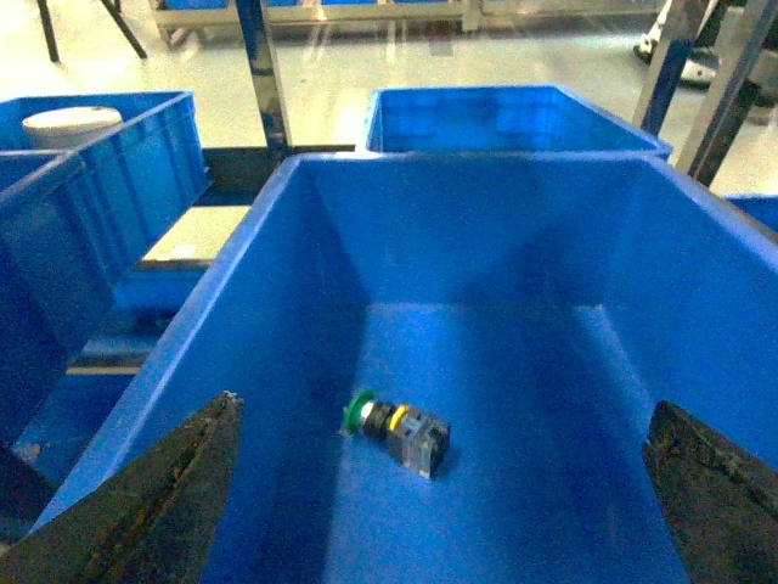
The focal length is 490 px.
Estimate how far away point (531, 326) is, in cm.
50.8
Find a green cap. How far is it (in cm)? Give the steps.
Pixel: (355, 408)
Edges: (346, 429), (366, 390)
Apparent size = √((366 - 346)² + (429 - 390)²) = 44 px
Real size ≈ 3.5 cm
Distance from the camera = focal length × real size / apparent size = 490 × 3.5 / 44 = 39.0 cm
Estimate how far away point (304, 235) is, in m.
0.45
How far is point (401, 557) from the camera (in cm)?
31.7
